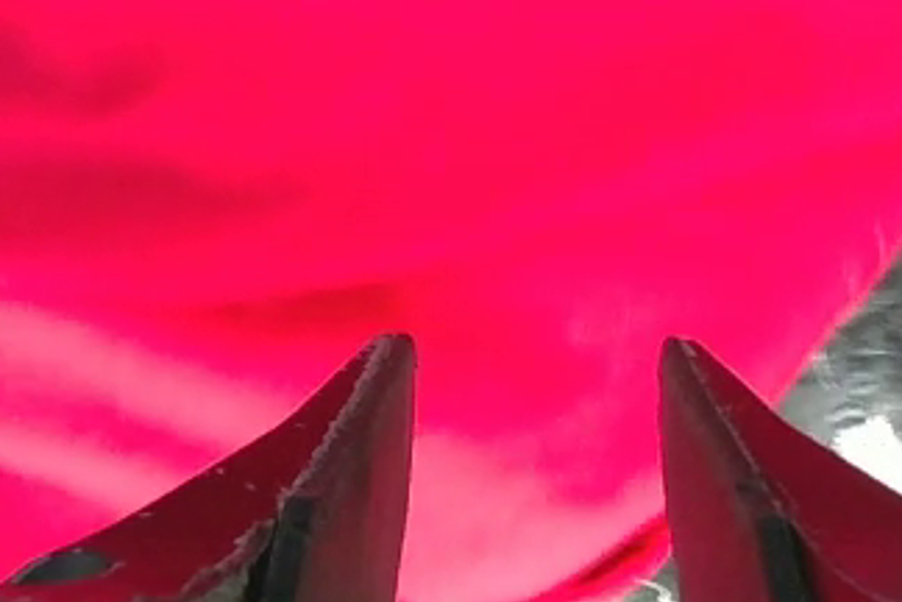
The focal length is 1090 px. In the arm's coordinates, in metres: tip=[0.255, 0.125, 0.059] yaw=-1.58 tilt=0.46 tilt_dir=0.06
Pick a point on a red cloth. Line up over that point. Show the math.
Red cloth: pixel (483, 15)
Going straight down, the gripper lands at: (545, 230)
Error right in the image ≈ -0.010 m
Error up in the image ≈ 0.038 m
Image right, in the arm's axes = (cos(yaw), sin(yaw)) = (cos(-1.58), sin(-1.58)) = (-0.009, -1.000)
Image up, in the arm's axes = (-sin(yaw), cos(yaw)) = (1.000, -0.009)
Move = error right × image right + error up × image up = -0.010 × (-0.009, -1.000) + 0.038 × (1.000, -0.009) = (0.038, 0.010) m
New position = tip + move = (0.255, 0.125) + (0.038, 0.010) = (0.293, 0.135) m
Length of the move = √(0.038² + 0.010²) = 0.039 m
Lined up to begin with (within 0.02 m)? 0.039 ≥ 0.02, so no
